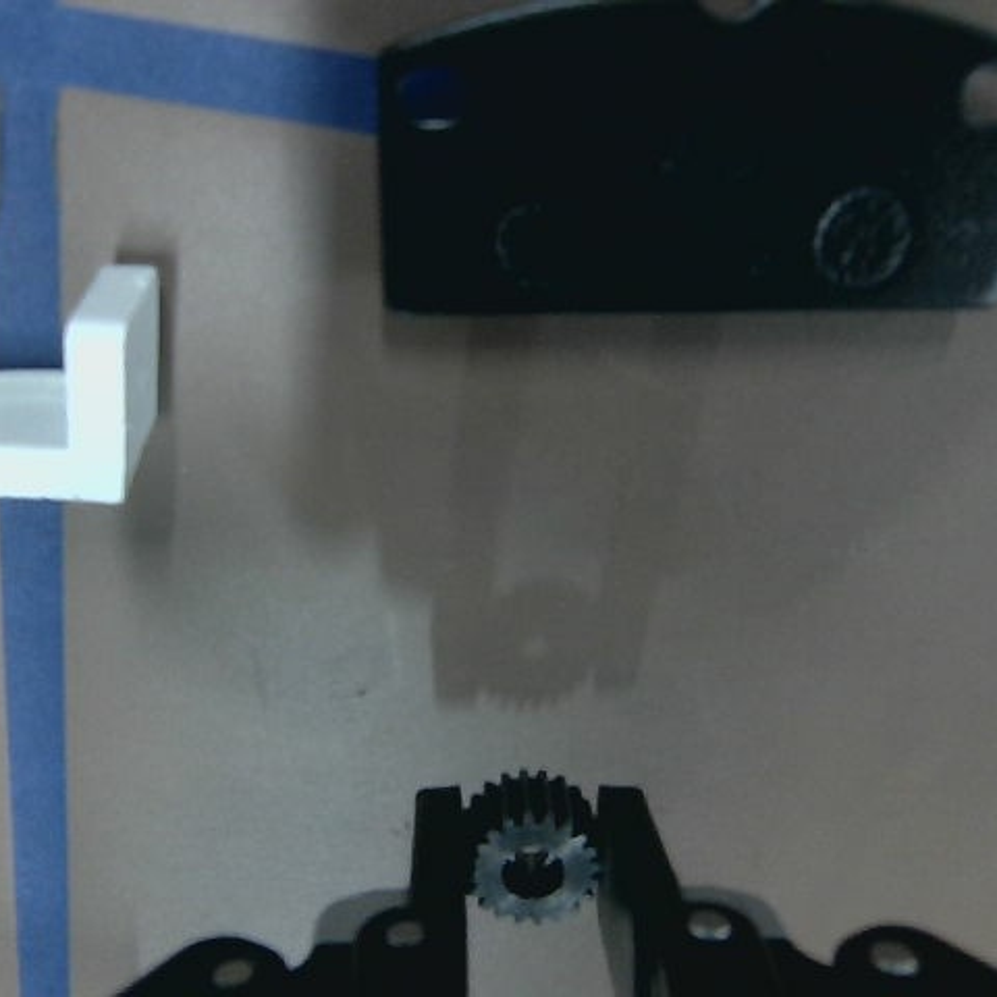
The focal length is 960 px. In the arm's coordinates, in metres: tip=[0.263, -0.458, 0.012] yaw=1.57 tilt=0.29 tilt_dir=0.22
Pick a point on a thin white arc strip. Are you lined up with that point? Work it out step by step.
Thin white arc strip: at (3, 435)
Where the gripper would land: (528, 847)
Offset right in the picture ≈ -0.070 m
Offset up in the picture ≈ 0.076 m
Picture right, in the arm's axes = (cos(yaw), sin(yaw)) = (cos(1.57), sin(1.57)) = (0.001, 1.000)
Picture up, in the arm's axes = (-sin(yaw), cos(yaw)) = (-1.000, 0.001)
Move = offset right × picture right + offset up × picture up = -0.070 × (0.001, 1.000) + 0.076 × (-1.000, 0.001) = (-0.076, -0.070) m
Goal = tip + move = (0.263, -0.458) + (-0.076, -0.070) = (0.187, -0.528) m
Distance to move = √((-0.076)² + (-0.070)²) = 0.103 m
Lined up (within 0.02 m)? 0.103 ≥ 0.02, so no
